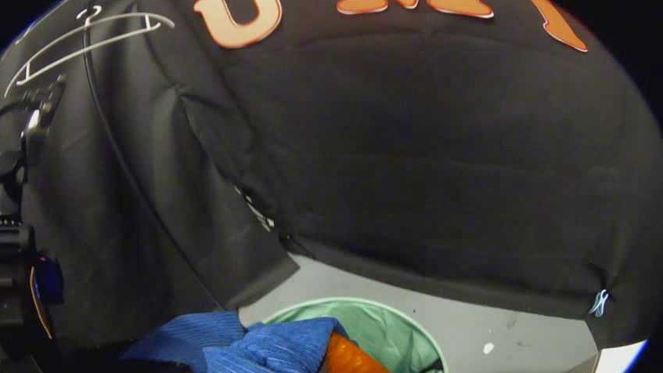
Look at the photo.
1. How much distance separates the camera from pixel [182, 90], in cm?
78.7 cm
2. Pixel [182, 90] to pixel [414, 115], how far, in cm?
82.1 cm
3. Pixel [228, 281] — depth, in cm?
83.7 cm
